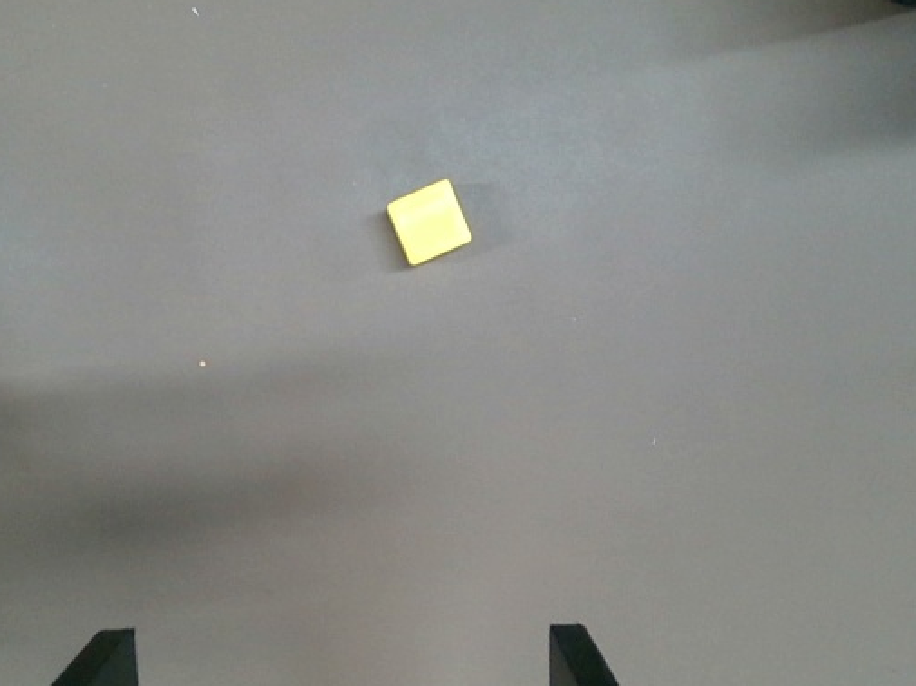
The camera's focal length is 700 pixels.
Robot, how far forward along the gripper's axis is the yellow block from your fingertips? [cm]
38.5
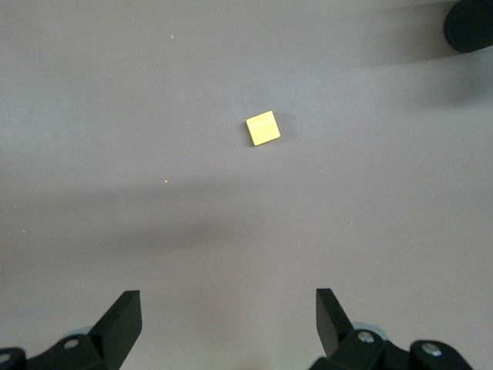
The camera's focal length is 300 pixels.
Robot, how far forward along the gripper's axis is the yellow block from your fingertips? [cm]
40.2
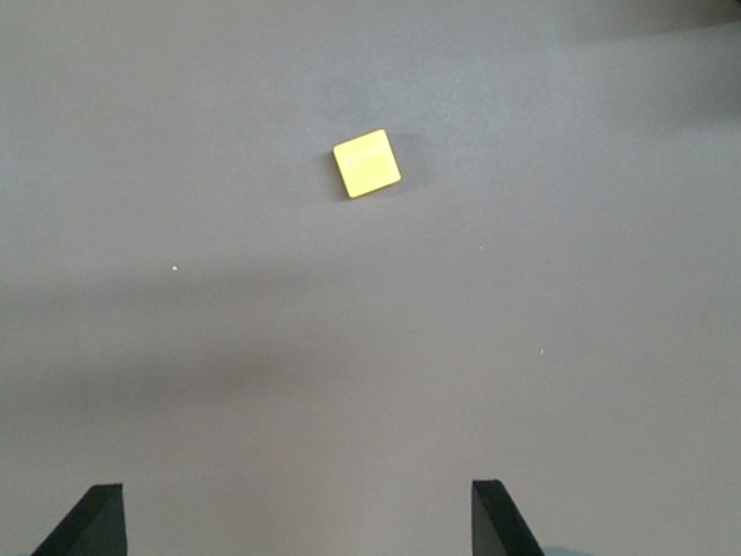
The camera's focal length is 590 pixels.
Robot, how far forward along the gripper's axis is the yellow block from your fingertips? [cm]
40.2
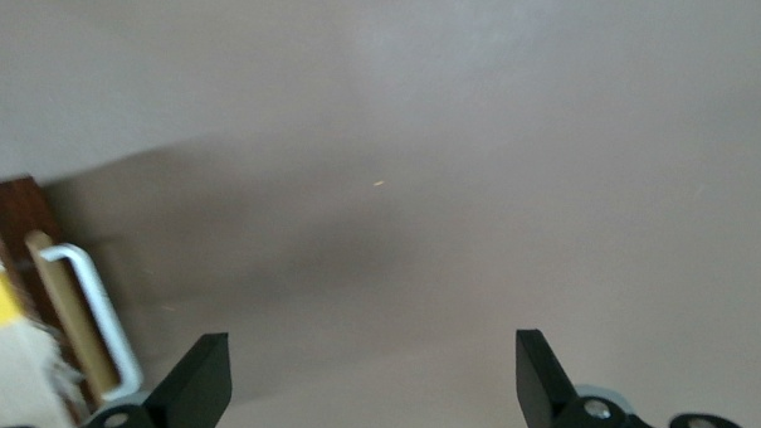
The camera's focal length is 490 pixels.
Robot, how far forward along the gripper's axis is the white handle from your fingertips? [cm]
31.1
